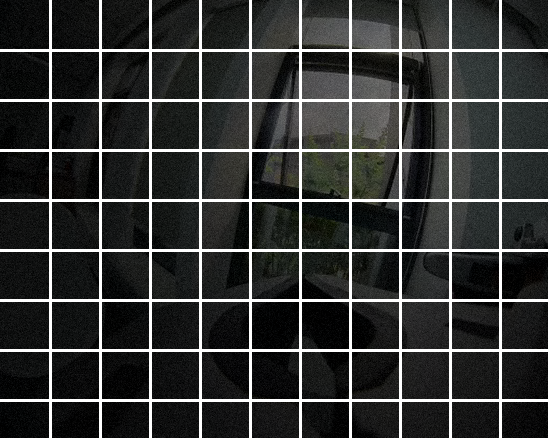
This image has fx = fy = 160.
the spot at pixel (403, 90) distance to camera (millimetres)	548
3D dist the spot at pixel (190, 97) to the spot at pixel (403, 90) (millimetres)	1233
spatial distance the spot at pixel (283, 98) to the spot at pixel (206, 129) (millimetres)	445
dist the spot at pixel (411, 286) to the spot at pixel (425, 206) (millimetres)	321
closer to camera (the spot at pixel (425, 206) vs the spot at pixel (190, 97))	spot at pixel (425, 206)
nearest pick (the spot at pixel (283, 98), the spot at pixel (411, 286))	spot at pixel (411, 286)
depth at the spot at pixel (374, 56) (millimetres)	482
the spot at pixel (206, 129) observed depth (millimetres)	502
